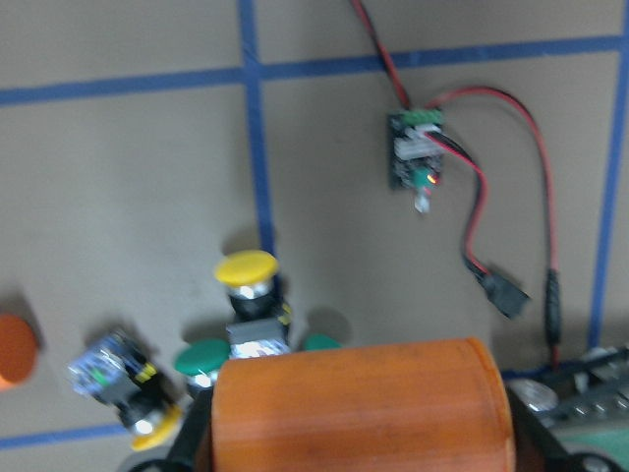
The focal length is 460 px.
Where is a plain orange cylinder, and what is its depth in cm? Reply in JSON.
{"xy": [414, 407], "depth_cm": 11.0}
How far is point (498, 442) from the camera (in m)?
0.11
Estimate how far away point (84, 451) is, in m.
0.34
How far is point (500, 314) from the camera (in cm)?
33.9
